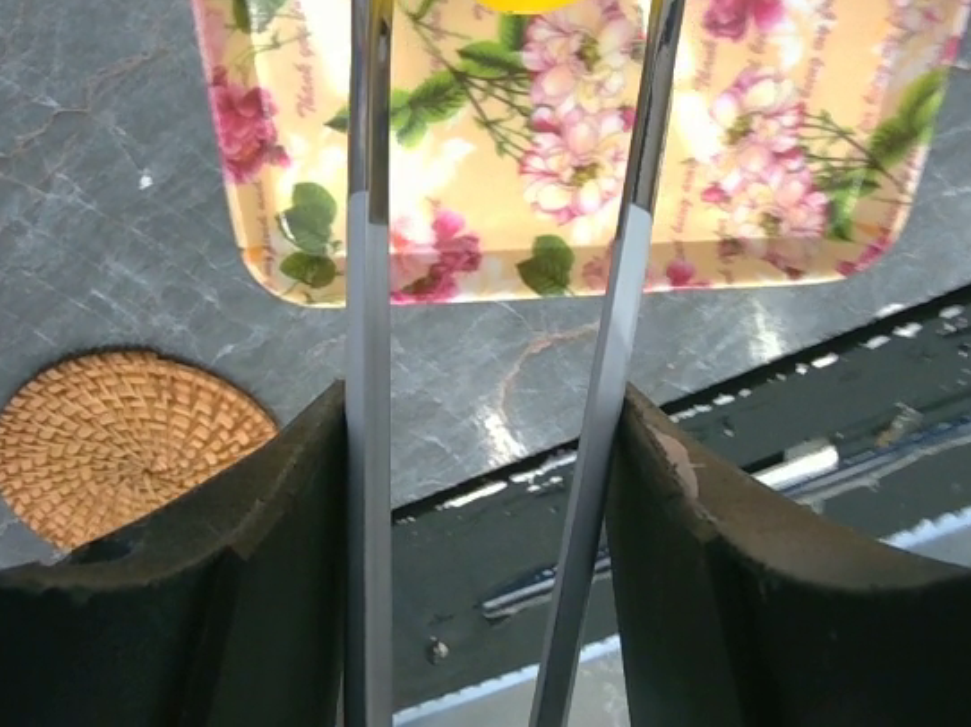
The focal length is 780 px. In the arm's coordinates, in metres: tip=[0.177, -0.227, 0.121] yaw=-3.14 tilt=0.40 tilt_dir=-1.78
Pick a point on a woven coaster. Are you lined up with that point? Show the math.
Woven coaster: pixel (124, 427)
Where the gripper would land: (453, 196)
Gap right in the image: about -0.120 m
Gap up in the image: about -0.082 m
Image right, in the arm's axes = (cos(yaw), sin(yaw)) = (cos(-3.14), sin(-3.14)) = (-1.000, -0.002)
Image up, in the arm's axes = (-sin(yaw), cos(yaw)) = (0.002, -1.000)
Move = gap right * image right + gap up * image up = -0.120 * (-1.000, -0.002) + (-0.082) * (0.002, -1.000) = (0.120, 0.082) m
Goal = tip + move = (0.177, -0.227) + (0.120, 0.082) = (0.297, -0.145) m
Length of the move = sqrt(0.120^2 + 0.082^2) = 0.145 m
Lined up (within 0.02 m)? 0.145 >= 0.02, so no
